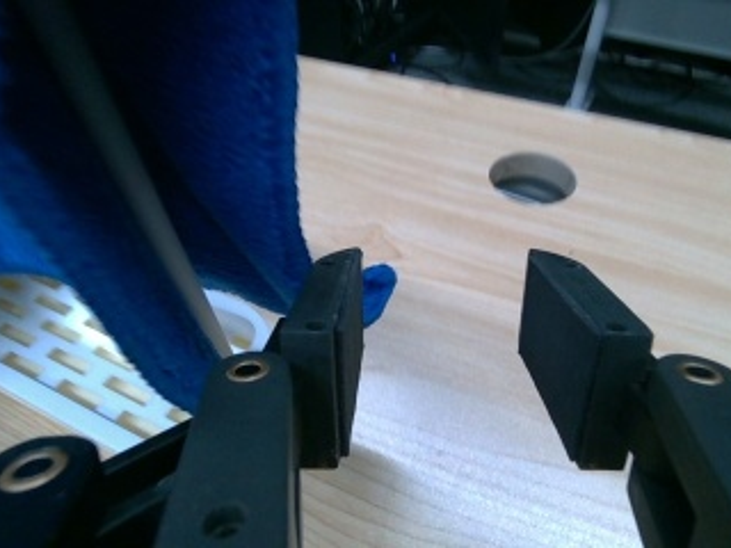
[INFO] camera proximity pixel [330, 407] vs pixel [620, 222]: Pixel [330, 407].
[INFO] camera range to pixel [35, 329]: 21.9 centimetres.
[INFO] pixel [74, 297]-pixel [505, 460] closer to camera: Pixel [505, 460].
[INFO] pixel [663, 208] depth from viewpoint: 25.8 centimetres.
